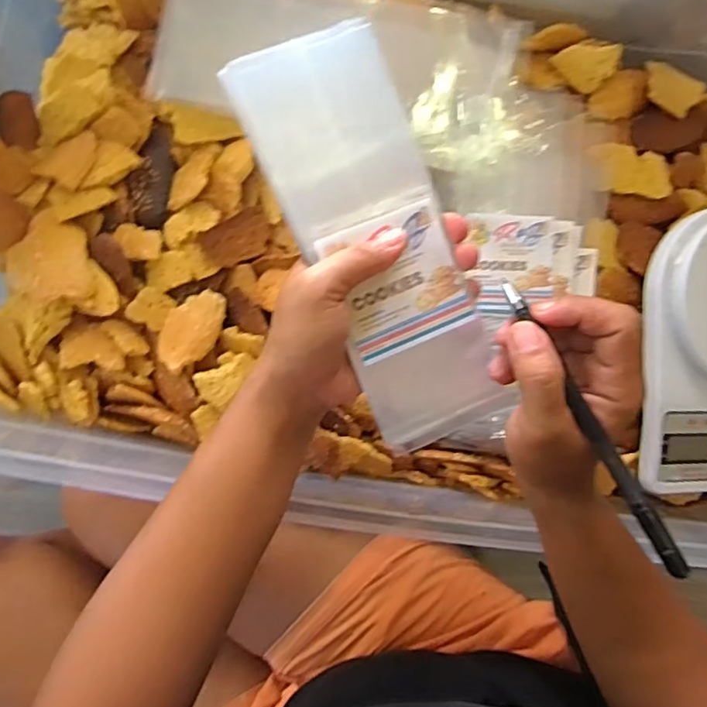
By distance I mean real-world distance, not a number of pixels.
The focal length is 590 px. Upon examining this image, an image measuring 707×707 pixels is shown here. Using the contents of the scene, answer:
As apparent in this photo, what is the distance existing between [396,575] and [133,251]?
315 millimetres

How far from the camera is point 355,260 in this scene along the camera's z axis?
312mm

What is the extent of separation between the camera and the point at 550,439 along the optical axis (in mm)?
288

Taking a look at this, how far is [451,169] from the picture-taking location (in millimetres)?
458

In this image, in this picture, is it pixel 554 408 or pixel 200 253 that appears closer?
pixel 554 408

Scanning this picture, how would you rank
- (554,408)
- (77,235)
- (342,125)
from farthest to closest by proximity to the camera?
1. (77,235)
2. (342,125)
3. (554,408)

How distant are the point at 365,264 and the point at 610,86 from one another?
0.313 meters

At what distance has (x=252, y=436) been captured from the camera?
1.073ft

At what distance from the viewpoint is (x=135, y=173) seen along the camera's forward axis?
464mm

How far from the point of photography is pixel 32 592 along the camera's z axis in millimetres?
506

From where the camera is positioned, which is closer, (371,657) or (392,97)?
(392,97)

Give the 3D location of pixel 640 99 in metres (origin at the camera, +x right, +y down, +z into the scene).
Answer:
(0.243, -0.215, 0.497)

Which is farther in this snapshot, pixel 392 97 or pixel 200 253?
pixel 200 253

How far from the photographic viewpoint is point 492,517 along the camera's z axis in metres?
0.470

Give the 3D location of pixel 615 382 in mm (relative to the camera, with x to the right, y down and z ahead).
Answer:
(127, 14, 286)

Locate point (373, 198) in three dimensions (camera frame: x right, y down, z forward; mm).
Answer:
(11, -86, 328)

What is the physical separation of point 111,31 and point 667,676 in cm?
60.0

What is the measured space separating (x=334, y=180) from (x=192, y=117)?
213mm

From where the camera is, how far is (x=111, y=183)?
455mm

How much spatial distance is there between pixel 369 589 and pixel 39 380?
0.945ft

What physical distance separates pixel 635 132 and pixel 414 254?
0.299 meters

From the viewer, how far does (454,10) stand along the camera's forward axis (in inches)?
18.24

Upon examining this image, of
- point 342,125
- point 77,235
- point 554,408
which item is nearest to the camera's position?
point 554,408
